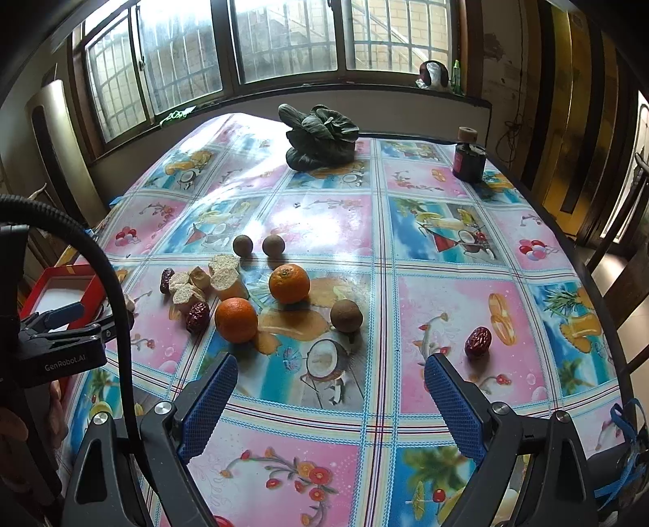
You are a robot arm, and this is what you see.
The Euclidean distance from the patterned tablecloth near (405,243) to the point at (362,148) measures 32.5 centimetres.
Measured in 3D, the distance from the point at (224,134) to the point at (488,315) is 57.1 centimetres.
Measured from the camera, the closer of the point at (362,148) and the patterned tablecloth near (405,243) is the patterned tablecloth near (405,243).
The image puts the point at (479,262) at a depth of 22.4 centimetres.
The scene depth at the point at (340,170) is 38.7 centimetres.
